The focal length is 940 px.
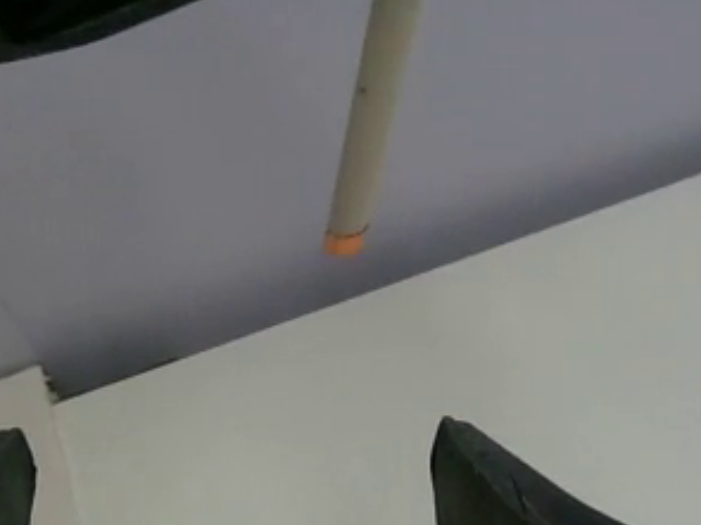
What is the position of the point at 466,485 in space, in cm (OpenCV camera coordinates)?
(1.5, 3.0, 12.5)

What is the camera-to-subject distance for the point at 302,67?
576mm

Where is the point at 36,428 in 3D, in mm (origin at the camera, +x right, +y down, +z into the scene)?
(-209, 111, 605)

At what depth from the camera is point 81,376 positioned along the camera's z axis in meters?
0.669

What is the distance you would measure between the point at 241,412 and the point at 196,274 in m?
0.104

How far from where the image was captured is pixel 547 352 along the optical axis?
0.621 m

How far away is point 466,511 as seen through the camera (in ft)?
0.410

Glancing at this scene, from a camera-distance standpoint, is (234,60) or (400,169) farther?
(400,169)

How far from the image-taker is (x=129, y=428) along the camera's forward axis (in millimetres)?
607

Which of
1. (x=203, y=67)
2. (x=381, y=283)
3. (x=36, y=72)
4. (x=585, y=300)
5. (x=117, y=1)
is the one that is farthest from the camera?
(x=381, y=283)

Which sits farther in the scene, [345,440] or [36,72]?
[345,440]

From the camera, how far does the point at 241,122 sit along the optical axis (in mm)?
584

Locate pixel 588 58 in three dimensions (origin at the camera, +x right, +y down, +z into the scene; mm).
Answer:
(158, -136, 659)

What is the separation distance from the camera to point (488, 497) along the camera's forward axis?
4.45 inches

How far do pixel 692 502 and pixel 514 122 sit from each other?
0.916ft

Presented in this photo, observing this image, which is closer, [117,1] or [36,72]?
[117,1]

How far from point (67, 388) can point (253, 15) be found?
1.005ft

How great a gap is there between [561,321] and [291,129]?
0.220 metres

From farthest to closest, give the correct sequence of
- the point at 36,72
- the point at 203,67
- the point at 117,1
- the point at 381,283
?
the point at 381,283 → the point at 203,67 → the point at 36,72 → the point at 117,1

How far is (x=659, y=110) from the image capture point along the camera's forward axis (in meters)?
0.718

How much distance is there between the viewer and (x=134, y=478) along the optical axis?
22.75 inches

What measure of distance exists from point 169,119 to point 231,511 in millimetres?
239

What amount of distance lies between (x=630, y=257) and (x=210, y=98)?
315mm
